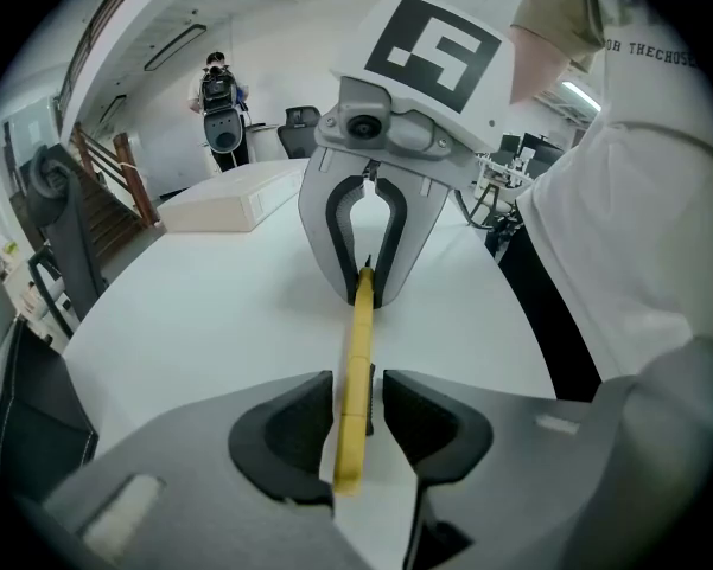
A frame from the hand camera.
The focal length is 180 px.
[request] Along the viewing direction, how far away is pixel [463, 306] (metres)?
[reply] 0.153 m
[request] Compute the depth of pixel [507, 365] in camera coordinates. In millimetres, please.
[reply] 110 mm
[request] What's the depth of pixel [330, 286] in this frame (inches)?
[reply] 6.6 in
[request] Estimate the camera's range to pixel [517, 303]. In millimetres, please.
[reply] 153 mm
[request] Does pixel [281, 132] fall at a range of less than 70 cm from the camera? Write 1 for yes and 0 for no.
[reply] 0
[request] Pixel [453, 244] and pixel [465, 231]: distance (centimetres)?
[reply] 6.1 cm
